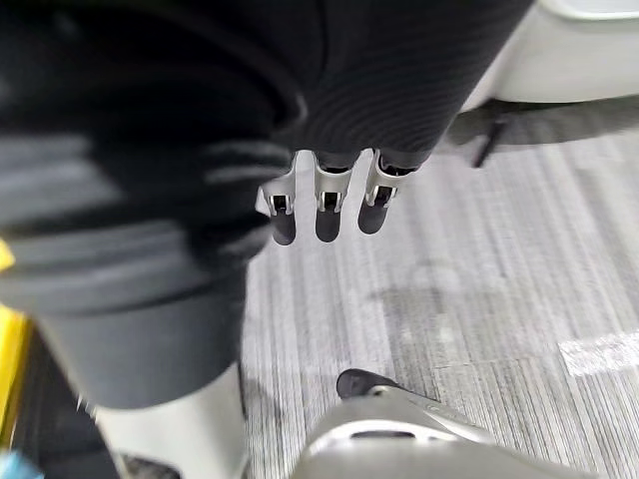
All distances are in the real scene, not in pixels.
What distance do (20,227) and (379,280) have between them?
57.3 centimetres

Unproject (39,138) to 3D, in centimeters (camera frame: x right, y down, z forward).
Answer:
(-3.3, -1.4, 3.6)

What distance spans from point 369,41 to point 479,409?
590 mm

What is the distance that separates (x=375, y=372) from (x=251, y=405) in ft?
0.781

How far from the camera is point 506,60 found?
390mm

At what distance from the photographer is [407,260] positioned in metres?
0.587

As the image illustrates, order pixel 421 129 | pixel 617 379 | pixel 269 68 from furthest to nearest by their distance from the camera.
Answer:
pixel 617 379
pixel 421 129
pixel 269 68

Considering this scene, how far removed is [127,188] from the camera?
4.2 centimetres

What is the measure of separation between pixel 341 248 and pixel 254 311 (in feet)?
0.724

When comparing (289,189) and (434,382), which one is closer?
(289,189)

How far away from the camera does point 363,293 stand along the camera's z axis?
1.910 ft

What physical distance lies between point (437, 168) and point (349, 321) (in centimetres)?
37.1

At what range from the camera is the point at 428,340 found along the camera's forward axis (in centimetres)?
53.6

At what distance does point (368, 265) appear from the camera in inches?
23.55

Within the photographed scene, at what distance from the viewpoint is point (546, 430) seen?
1.527ft

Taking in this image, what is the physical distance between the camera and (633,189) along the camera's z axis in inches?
21.65

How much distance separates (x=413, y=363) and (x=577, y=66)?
1.594 ft

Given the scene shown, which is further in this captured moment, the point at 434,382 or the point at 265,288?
the point at 265,288

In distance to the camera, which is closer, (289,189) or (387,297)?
(289,189)

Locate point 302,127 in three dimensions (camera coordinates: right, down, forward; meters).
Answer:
(-0.002, -0.027, 0.065)

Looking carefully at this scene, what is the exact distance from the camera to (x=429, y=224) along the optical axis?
60.2cm

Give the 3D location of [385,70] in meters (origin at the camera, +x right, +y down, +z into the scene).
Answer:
(0.014, -0.035, 0.057)

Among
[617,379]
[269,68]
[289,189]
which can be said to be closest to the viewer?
[269,68]
